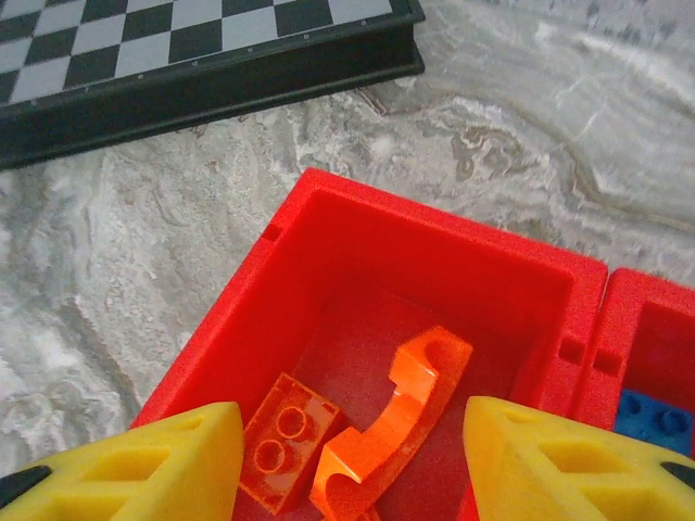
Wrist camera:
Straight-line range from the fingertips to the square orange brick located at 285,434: 10 centimeters.
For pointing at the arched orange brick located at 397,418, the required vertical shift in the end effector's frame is down.
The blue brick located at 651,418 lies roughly 14 centimeters from the fingertips.
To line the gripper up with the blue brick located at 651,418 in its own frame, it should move 12 centimeters right and 5 centimeters down.
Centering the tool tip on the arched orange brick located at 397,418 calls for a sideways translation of 2 centimeters right.
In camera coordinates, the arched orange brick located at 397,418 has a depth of 17 centimeters.
